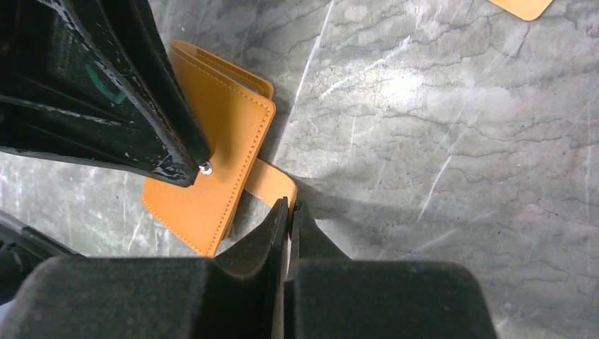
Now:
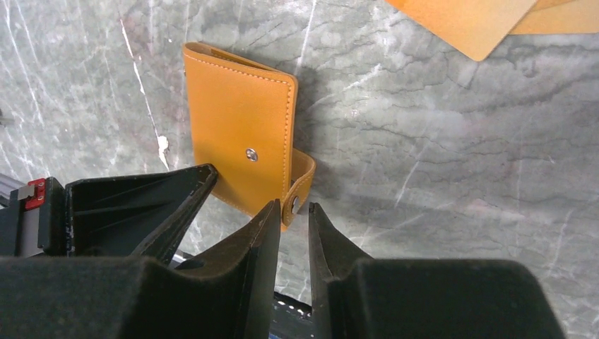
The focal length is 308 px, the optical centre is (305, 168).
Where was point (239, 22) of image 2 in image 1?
[258, 3]
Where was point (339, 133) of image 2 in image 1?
[355, 124]
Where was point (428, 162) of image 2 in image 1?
[464, 156]
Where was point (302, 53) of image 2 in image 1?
[322, 31]
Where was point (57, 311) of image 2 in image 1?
on the gripper
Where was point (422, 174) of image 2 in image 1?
[456, 173]
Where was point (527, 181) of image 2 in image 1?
out of view
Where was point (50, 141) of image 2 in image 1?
hidden
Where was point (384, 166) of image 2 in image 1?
[408, 163]
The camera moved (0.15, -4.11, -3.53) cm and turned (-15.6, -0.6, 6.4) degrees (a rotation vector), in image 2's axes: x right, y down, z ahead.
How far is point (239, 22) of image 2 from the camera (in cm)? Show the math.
Same point in image 1: (258, 3)
Lens distortion: small
Without the rotation = (258, 3) rotated by (15.6, 0.6, -6.4) degrees = (224, -118)
Disparity in y = -118 − 22 = -140 px
Pixels from centre = -118 − 168 = -286 px
Depth = (focal length × move down − pixels from centre × move ahead) / disparity = (308 × (-4.11) − (-286) × (-3.53)) / (-140) = (-1265.88 − 1009.58) / (-140) = -2275.46 / (-140) = 16.3 cm
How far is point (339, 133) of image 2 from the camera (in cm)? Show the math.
Same point in image 1: (355, 124)
Lens distortion: small
Without the rotation = (355, 124) rotated by (15.6, 0.6, -6.4) degrees = (352, 26)
Disparity in y = 26 − 133 = -107 px
Pixels from centre = 26 − 168 = -142 px
Depth = (focal length × move down − pixels from centre × move ahead) / disparity = (308 × (-4.11) − (-142) × (-3.53)) / (-107) = (-1265.88 − 501.26) / (-107) = -1767.14 / (-107) = 16.5 cm
